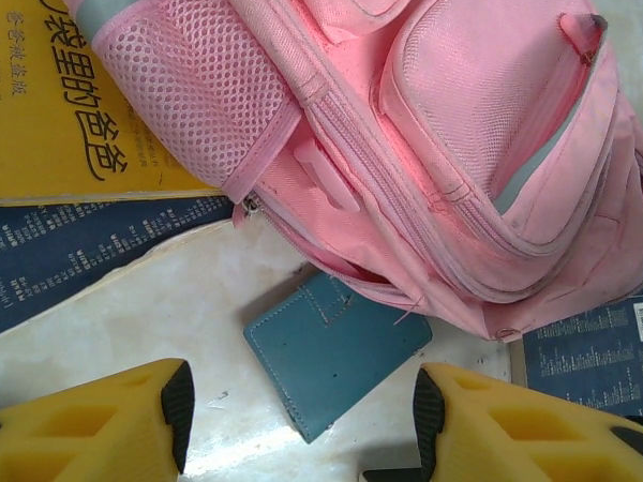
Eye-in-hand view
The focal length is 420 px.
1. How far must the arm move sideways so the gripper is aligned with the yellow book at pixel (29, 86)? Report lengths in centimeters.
Left 13cm
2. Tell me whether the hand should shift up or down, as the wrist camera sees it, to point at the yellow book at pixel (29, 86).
Up
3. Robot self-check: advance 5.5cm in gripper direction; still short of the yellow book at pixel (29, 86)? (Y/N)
Y
